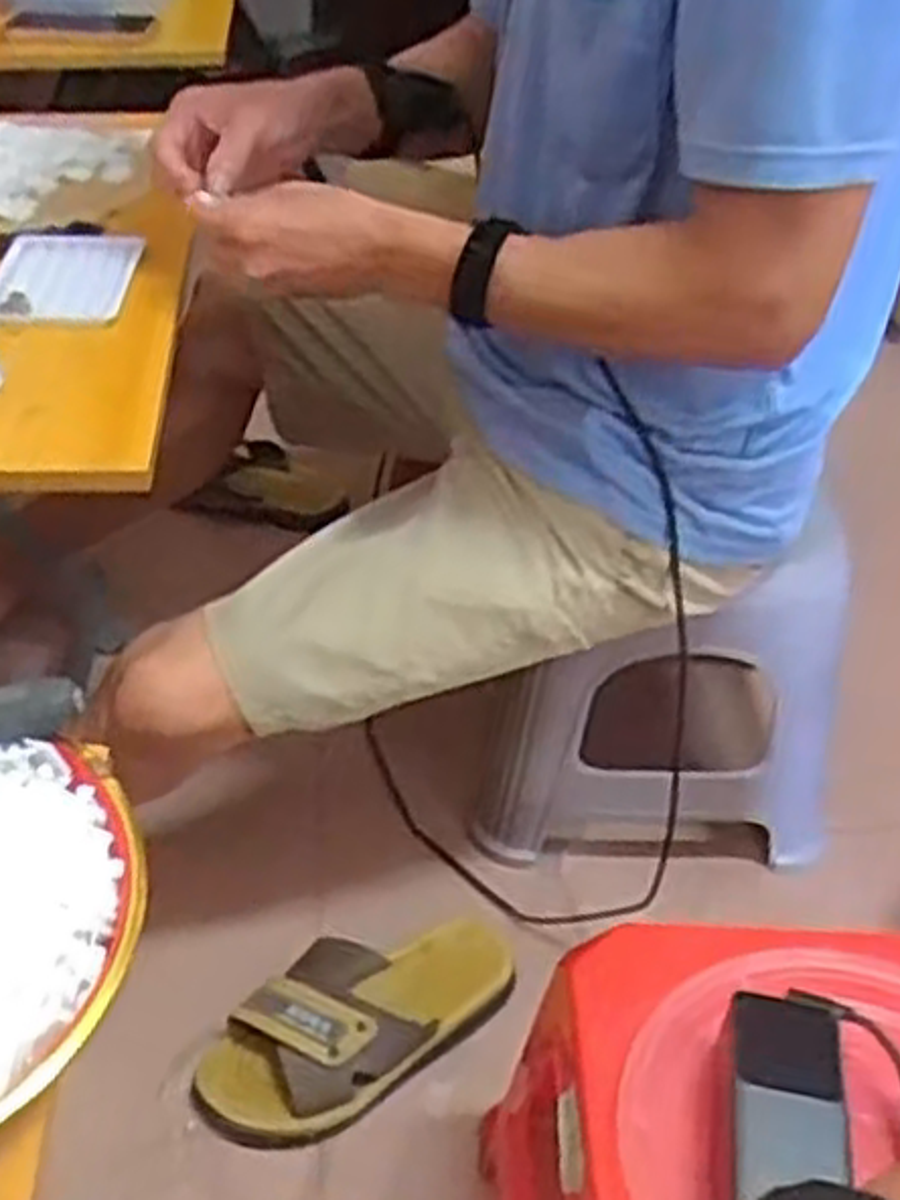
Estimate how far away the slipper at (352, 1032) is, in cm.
99.9
